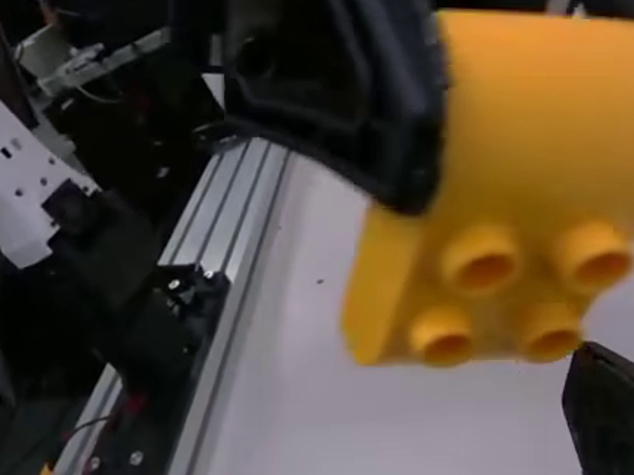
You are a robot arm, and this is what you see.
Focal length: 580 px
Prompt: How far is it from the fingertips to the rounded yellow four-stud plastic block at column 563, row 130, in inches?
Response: About 2.3 in.

